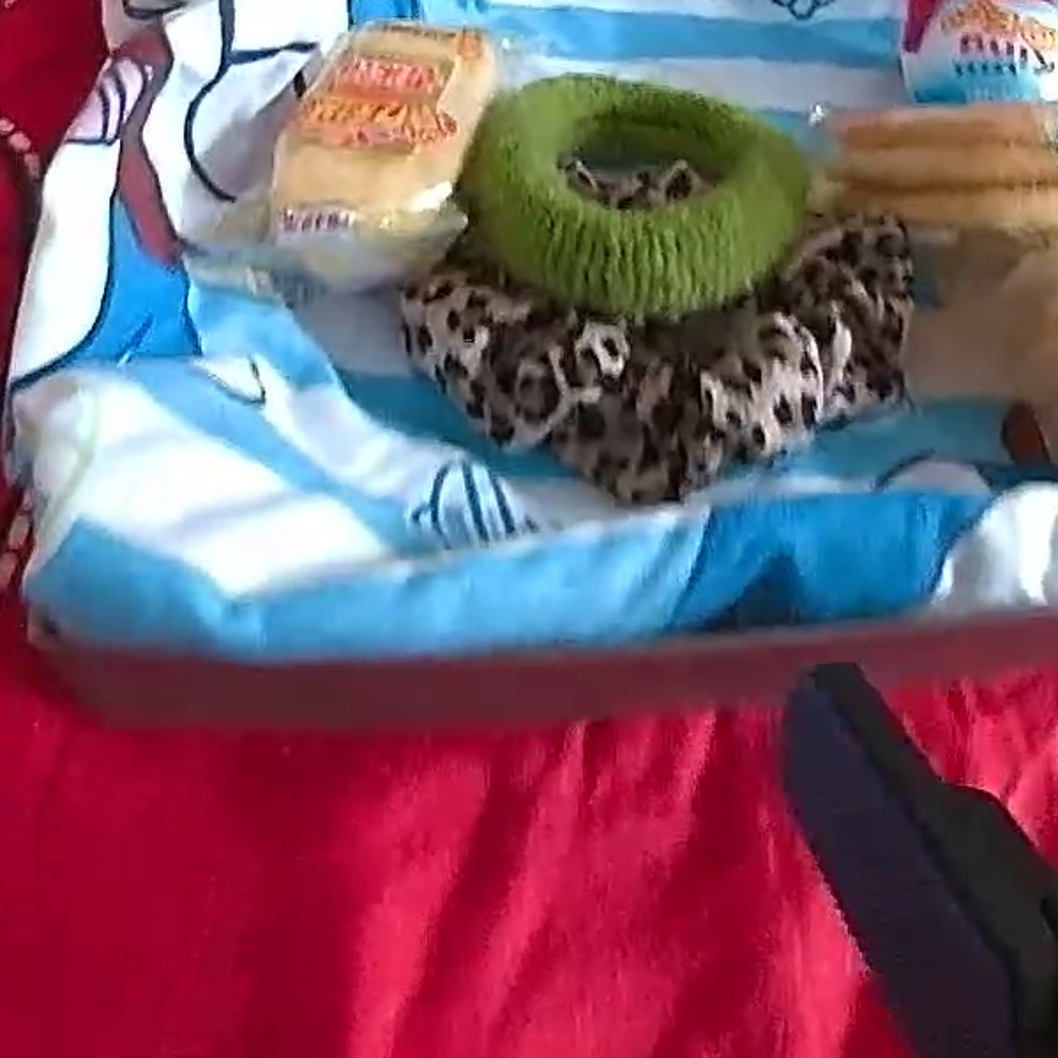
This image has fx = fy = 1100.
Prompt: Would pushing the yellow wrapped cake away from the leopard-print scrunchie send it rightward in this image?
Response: No.

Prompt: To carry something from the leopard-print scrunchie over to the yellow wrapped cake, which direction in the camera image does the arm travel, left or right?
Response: Left.

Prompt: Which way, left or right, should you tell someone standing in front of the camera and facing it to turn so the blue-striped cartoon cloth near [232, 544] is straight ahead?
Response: Right.

